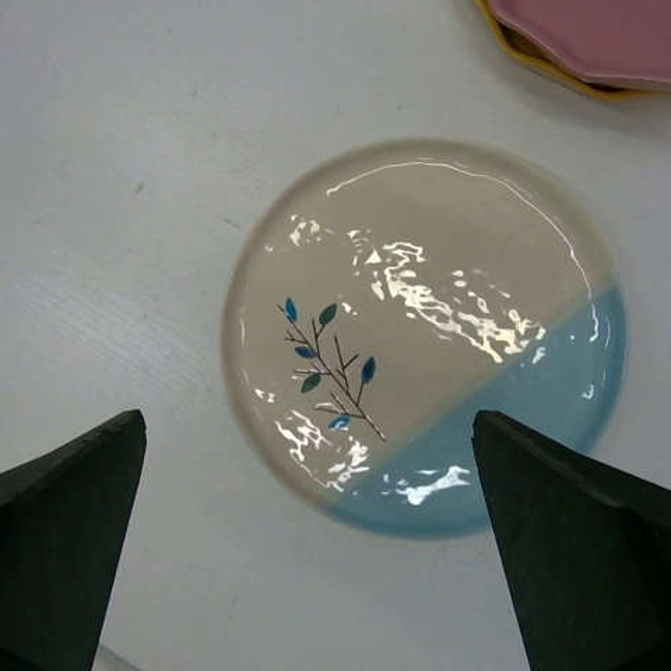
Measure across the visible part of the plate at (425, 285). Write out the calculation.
Physical span ≈ 21.9 cm
Edge pixels: (255, 448), (585, 215)
Span in the image = √((585 - 255)² + (448 - 215)²) = 404 px
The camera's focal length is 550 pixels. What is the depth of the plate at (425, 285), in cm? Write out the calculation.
Depth = focal length × physical span / span in the image = 550 × 21.9 / 404 = 29.8 cm
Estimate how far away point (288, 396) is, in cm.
31.1
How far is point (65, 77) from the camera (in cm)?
33.7
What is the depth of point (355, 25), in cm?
30.5
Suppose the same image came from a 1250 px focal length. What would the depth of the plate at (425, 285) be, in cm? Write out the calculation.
Depth = focal length × physical span / span in the image = 1250 × 21.9 / 404 = 67.8 cm
